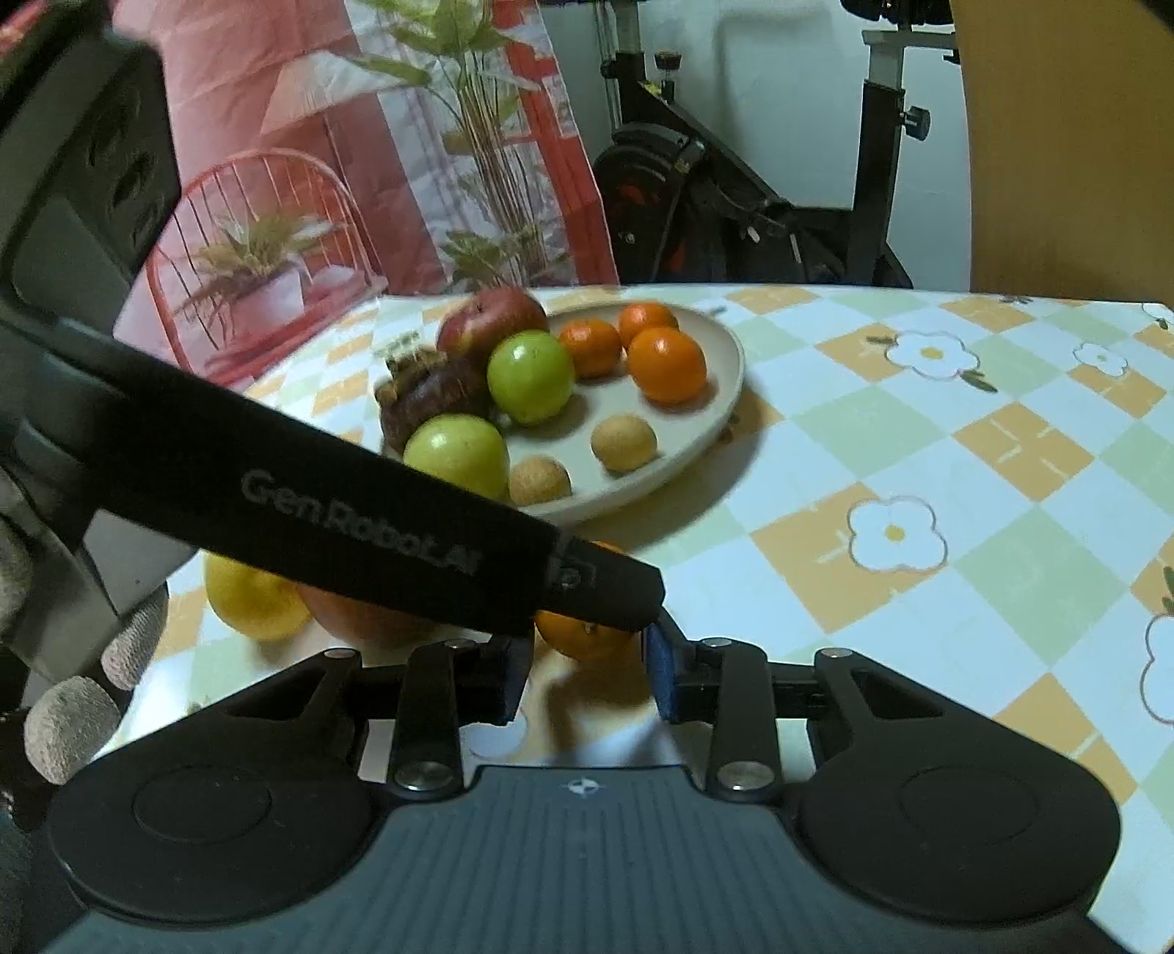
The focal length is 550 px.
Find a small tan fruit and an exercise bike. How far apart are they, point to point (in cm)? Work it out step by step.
Small tan fruit: pixel (621, 439), depth ≈ 21.6 cm
Exercise bike: pixel (690, 213), depth ≈ 96.7 cm
Difference across the image ≈ 54.4 cm
Depth difference = 96.7 - 21.6 = 75.1 cm
Total distance = √(difference across the image² + depth difference²) = √(54.4² + 75.1²) = 92.7 cm
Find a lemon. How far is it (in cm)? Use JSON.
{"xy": [250, 601], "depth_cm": 18.4}
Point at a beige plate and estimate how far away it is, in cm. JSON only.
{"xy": [605, 498], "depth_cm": 19.3}
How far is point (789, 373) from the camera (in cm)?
26.1
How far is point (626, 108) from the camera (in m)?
0.93
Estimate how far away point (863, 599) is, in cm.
15.5
